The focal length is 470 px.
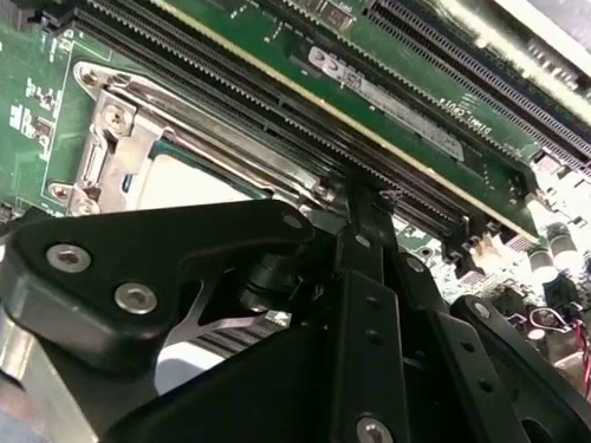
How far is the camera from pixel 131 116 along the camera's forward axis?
0.149 meters

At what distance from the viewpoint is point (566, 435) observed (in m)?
0.086

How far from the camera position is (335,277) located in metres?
0.100

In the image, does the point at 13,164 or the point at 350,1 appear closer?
the point at 350,1

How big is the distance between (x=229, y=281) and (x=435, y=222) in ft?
0.261

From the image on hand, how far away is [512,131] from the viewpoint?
5.23 inches

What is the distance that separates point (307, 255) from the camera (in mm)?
111

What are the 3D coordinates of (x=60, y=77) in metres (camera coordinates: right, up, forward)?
(-0.073, 0.045, 0.151)

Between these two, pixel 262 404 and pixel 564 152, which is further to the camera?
pixel 564 152

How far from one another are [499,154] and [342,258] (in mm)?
63

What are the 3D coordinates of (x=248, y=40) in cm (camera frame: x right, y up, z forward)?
(-1.0, 3.9, 10.3)

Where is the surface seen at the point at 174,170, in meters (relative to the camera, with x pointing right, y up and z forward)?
(-0.039, 0.016, 0.155)

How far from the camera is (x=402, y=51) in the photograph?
12.4 centimetres

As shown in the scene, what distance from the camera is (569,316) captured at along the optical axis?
0.153 m

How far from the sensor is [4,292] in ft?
0.235

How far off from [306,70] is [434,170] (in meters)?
0.038

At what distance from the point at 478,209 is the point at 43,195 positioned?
162mm

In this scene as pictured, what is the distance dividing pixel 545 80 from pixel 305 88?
6.8 centimetres

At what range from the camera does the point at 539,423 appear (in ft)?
0.294

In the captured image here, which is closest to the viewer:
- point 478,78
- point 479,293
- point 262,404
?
point 262,404

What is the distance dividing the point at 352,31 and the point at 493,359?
0.293 feet

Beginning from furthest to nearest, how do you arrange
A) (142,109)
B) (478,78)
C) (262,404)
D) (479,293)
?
(479,293)
(142,109)
(478,78)
(262,404)
